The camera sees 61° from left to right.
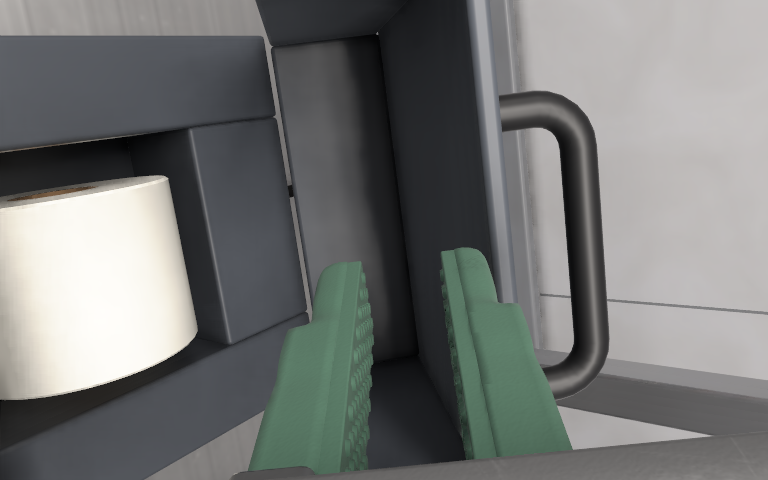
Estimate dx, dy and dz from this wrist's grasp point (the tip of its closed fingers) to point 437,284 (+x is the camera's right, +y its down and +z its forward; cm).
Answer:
(1.5, 0.4, 8.6)

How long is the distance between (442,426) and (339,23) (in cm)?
16.1

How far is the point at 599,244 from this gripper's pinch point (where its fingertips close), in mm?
59

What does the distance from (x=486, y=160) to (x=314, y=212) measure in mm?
159

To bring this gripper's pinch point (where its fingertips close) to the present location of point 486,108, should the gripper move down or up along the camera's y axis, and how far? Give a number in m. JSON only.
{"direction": "up", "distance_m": 0.045}

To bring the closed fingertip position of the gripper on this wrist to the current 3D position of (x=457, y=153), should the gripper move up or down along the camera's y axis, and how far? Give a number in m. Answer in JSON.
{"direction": "up", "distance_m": 0.037}

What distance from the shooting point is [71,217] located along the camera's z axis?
0.670 ft

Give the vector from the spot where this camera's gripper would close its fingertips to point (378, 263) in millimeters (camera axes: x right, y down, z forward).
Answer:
(-8, -1, 154)

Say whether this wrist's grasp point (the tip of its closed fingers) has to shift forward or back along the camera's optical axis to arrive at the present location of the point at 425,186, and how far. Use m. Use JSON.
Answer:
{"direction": "forward", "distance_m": 0.080}

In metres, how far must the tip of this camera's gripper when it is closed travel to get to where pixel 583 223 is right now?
0.055

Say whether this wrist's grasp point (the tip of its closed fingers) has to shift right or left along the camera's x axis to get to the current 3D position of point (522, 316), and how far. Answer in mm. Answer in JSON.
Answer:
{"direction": "right", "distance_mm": 21}

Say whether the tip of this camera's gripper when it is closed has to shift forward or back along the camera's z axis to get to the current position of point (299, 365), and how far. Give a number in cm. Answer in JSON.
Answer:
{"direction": "back", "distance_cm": 4.3}

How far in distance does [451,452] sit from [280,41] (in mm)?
182

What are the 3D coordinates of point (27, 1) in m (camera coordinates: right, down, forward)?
(-0.166, -0.111, 0.303)

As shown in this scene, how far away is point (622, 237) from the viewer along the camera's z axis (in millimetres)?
1996

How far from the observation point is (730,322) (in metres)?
1.861

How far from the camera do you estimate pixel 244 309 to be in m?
0.293

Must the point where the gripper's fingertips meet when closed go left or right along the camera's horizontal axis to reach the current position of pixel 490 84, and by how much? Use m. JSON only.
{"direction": "right", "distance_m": 0.020}

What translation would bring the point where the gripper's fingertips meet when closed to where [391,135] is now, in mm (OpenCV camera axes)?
(-2, -62, 145)

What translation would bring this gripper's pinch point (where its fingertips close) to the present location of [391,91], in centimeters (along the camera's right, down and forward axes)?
(-0.2, -7.8, 12.6)
